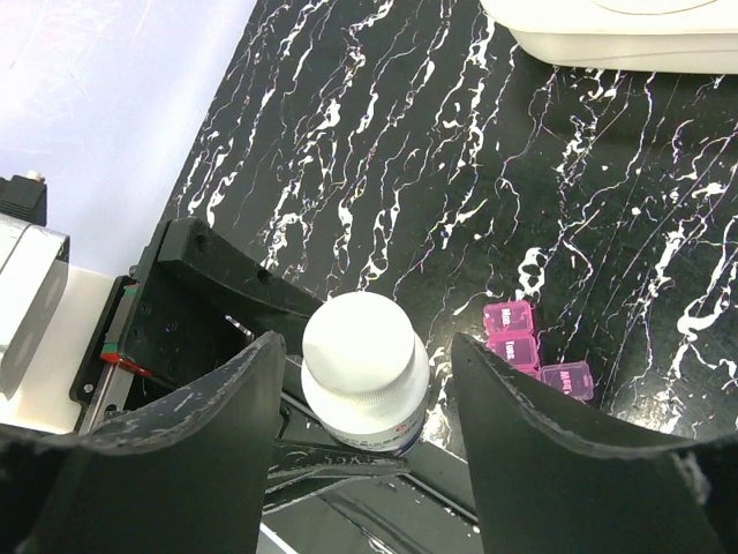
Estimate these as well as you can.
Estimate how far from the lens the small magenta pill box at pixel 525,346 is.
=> 37.4 centimetres
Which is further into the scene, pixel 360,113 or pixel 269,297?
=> Pixel 360,113
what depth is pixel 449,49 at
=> 50.2 centimetres
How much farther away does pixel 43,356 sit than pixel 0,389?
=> 2.3 centimetres
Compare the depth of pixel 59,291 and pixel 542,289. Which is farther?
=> Pixel 542,289
